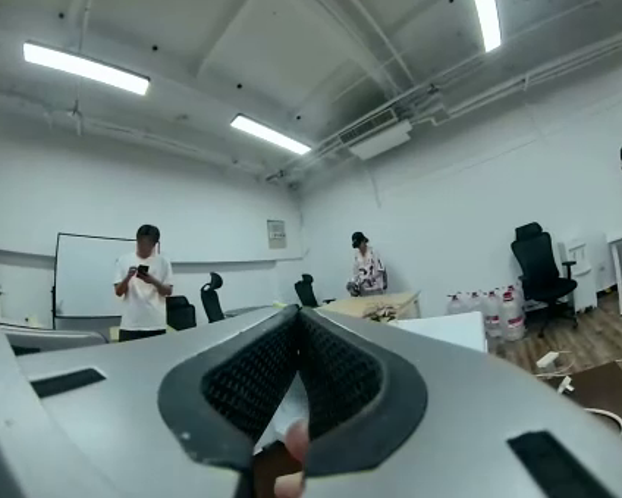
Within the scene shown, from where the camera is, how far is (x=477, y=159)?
8.423 feet

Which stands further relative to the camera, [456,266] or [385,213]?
[385,213]

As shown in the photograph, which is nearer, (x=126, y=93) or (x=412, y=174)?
(x=126, y=93)

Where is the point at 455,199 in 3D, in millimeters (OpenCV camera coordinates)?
(2087, -639, 2838)

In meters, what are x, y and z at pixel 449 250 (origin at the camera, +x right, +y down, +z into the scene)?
(1.978, 0.084, 2.947)

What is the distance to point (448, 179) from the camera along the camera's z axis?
287.5 centimetres

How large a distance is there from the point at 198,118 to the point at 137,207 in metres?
1.531

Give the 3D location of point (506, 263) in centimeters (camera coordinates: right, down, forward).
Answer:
(256.2, 31.0, 244.8)

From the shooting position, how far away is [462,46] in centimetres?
195.1

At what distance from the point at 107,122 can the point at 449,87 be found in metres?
4.802

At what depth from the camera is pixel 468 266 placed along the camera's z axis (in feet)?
9.134

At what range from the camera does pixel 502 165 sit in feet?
7.726

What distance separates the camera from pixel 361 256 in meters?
3.049

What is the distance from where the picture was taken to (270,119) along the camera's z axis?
2.844 m

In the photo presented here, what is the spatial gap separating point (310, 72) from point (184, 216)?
273.2 cm

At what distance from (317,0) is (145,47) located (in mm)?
1851

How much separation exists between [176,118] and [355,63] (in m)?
2.576

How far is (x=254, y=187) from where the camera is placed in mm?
4091

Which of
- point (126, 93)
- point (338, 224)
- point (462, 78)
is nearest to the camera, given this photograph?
point (126, 93)

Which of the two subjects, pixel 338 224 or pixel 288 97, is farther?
pixel 338 224

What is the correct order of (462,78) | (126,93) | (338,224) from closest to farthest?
(126,93)
(462,78)
(338,224)

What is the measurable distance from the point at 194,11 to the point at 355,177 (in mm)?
3461

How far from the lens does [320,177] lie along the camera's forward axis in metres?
4.449
